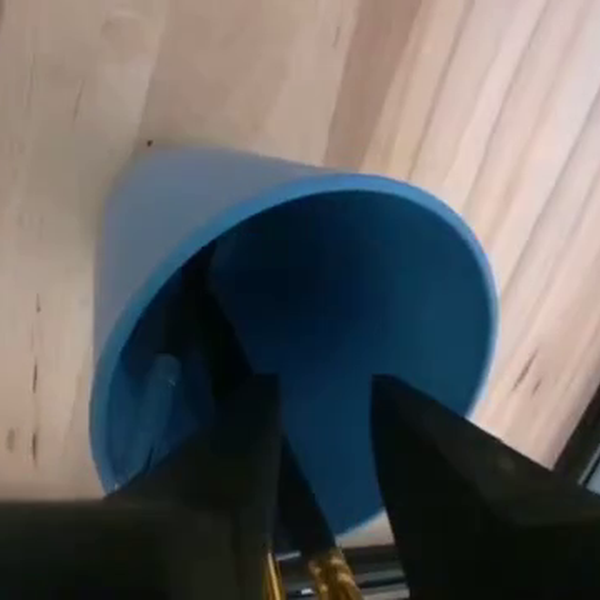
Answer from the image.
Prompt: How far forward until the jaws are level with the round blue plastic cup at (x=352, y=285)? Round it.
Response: 0.05 metres more.

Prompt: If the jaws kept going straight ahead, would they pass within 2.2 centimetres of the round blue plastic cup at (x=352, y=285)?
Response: Yes.

